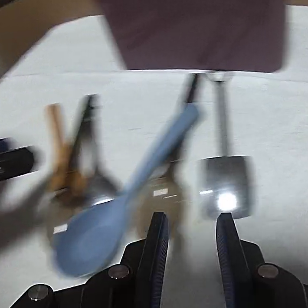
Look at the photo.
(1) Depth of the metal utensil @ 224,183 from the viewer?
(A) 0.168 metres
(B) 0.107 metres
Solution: A
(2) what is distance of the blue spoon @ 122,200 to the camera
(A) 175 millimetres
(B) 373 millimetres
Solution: A
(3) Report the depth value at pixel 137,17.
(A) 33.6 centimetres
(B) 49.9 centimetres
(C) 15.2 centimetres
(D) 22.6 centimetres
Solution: D
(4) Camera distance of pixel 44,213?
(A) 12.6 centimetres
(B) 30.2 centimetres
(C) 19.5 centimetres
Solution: C
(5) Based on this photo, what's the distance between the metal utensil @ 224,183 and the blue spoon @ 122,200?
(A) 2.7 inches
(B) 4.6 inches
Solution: A
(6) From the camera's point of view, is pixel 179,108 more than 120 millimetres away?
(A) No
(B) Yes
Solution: B
